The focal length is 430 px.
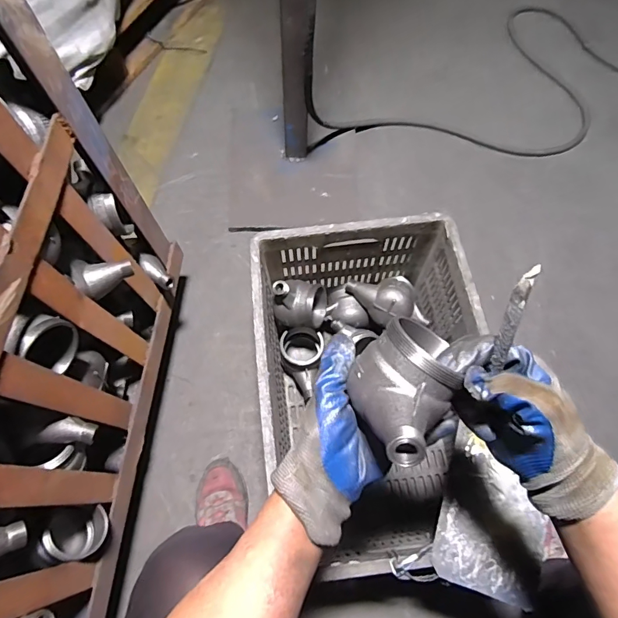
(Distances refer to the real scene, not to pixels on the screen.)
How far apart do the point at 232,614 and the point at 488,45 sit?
4.638 feet

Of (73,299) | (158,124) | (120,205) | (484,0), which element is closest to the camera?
(73,299)

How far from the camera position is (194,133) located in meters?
1.084

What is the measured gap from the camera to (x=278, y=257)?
0.726 metres

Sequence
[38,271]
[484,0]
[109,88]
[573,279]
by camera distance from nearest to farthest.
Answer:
[38,271] < [573,279] < [109,88] < [484,0]

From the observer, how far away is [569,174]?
1.057m

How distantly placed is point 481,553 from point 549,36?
140.1 cm

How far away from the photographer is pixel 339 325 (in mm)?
788

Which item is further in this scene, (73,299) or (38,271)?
(73,299)

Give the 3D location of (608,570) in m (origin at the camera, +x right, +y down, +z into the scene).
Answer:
(0.203, 0.178, 0.286)

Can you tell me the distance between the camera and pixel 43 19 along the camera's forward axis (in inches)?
31.36

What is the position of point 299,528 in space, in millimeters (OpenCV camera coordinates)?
(-7, 161, 310)

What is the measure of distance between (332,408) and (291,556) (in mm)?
110

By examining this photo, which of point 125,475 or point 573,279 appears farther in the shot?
point 573,279

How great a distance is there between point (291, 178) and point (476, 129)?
0.489 m

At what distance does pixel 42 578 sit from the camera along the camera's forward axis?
1.568ft

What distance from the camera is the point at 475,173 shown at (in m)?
1.056

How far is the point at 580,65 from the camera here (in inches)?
47.96

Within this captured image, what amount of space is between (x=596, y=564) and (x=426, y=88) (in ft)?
3.818

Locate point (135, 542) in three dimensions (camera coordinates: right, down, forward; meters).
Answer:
(-0.302, 0.406, 0.731)

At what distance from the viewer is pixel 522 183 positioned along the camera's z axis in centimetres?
102.5

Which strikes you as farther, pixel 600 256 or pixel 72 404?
pixel 600 256

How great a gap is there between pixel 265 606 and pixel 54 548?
402 mm
